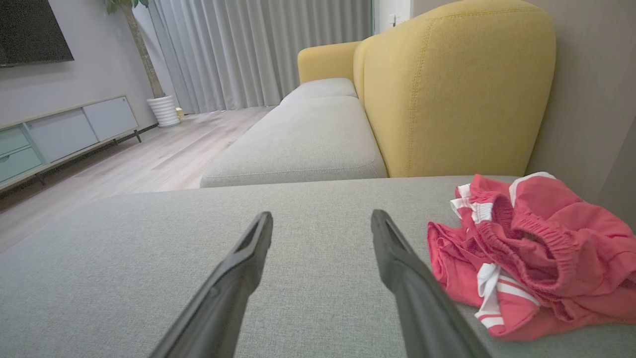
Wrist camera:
**Question:** I'd like the distance from the camera to the point at column 143, row 188. Use cm. Answer in a sentence.
**Answer:** The camera sees the point at column 143, row 188 at a depth of 155.8 centimeters.

**Question:** From the camera, how far is the point at column 63, row 228? Use cm. Answer in a sentence.
**Answer:** The camera is separated from the point at column 63, row 228 by 47.8 centimeters.

**Question:** depth of the point at column 351, row 216
Use cm. Answer in a sentence.
**Answer:** The point at column 351, row 216 sits 37.5 centimeters from the camera.

**Question:** Straight-line distance, the point at column 351, row 216 to the point at column 84, row 268? Use cm. Answer in a sentence.
**Answer:** A string stretched from the point at column 351, row 216 to the point at column 84, row 268 would measure 40.3 centimeters.

**Question:** How much farther into the scene does the point at column 294, row 55 lie than the point at column 73, row 316? Use cm. Answer in a sentence.
**Answer:** The point at column 294, row 55 is farther from the camera than the point at column 73, row 316 by 314.6 centimeters.

**Question:** I want to know how far the point at column 63, row 228 is from the point at column 73, row 316. Use cm. Answer in a sentence.
**Answer:** The vector from the point at column 63, row 228 to the point at column 73, row 316 has a length of 31.1 centimeters.

